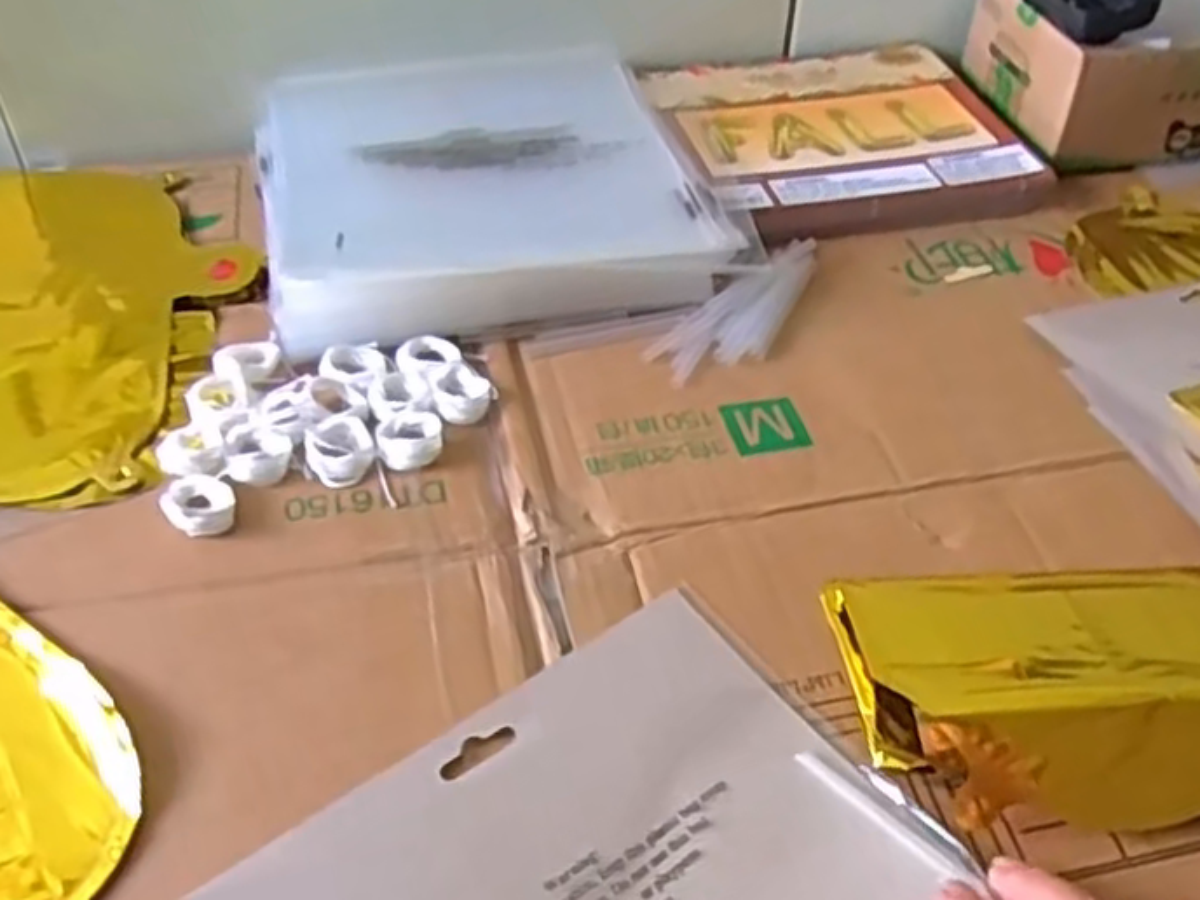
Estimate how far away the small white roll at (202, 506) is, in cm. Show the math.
Endpoints: (158, 504), (236, 504)
Real size ~ 3.0 cm
Apparent size = 236 - 158 = 78 px
Focal length ~ 1130 px
Distance from the camera = focal length * real size / apparent size = 1130 * 3.0 / 78 = 43.5 cm
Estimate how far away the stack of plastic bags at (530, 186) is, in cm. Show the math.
Endpoints: (270, 313), (747, 243)
Real size ~ 25.5 cm
Apparent size = sqrt((747 - 270)**2 + (313 - 243)**2) = 482 px
Distance from the camera = focal length * real size / apparent size = 1130 * 25.5 / 482 = 59.8 cm
